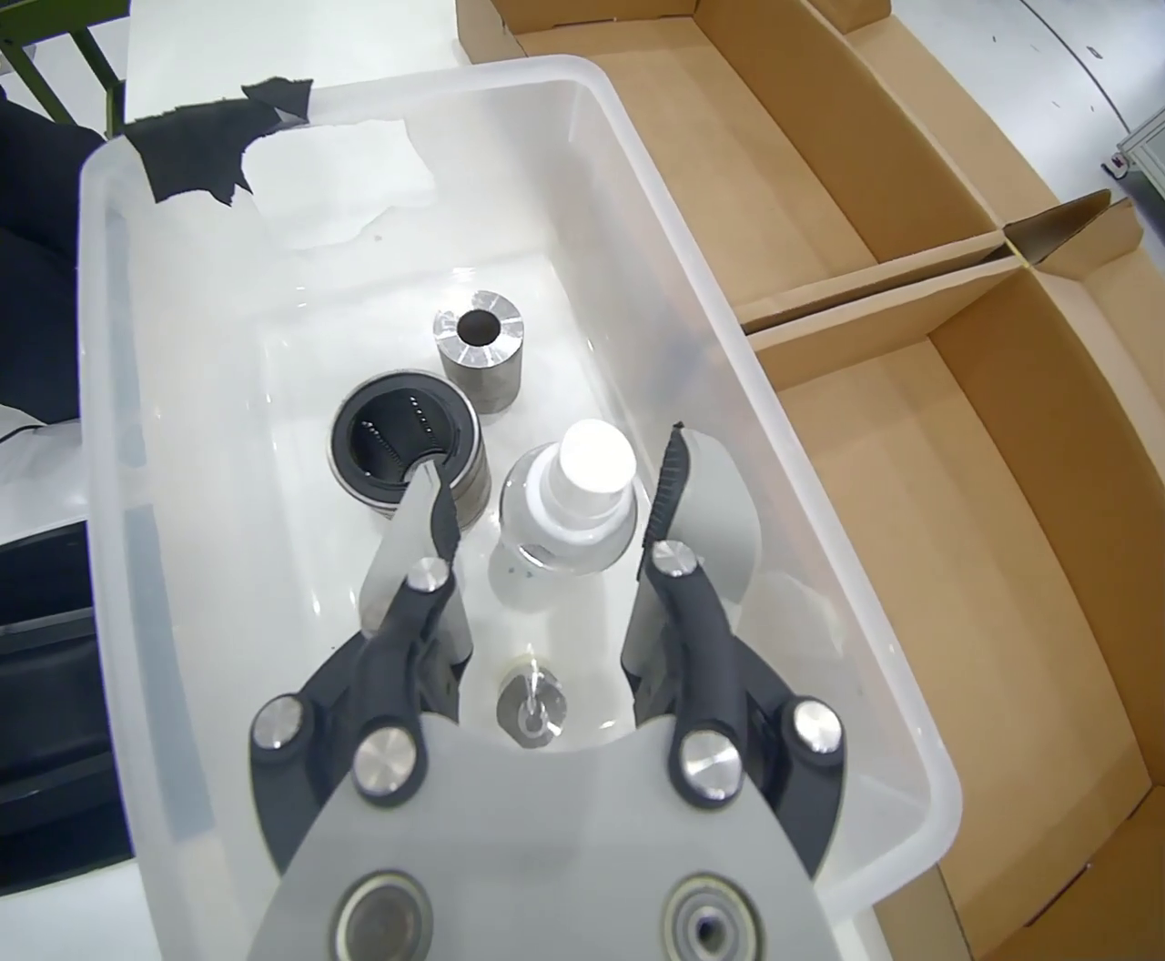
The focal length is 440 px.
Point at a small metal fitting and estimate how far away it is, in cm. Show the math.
Position in the image: (531, 706)
Endpoints: (506, 679), (560, 733)
Apparent size = sqrt((560 - 506)^2 + (733 - 679)^2) = 76 px
Actual size ≈ 3.3 cm
Depth = focal length * actual size / apparent size = 440 * 3.3 / 76 = 19.1 cm
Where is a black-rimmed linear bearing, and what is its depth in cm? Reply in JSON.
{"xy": [400, 443], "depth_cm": 18.6}
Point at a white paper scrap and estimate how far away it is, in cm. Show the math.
Position in the image: (336, 187)
Endpoints: (255, 203), (419, 158)
Apparent size = sqrt((419 - 255)^2 + (203 - 158)^2) = 170 px
Actual size ≈ 7.0 cm
Depth = focal length * actual size / apparent size = 440 * 7.0 / 170 = 18.1 cm
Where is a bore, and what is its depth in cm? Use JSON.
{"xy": [481, 351], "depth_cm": 18.0}
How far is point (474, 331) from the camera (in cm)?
18.8
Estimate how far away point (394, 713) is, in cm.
6.2
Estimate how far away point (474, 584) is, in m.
0.20
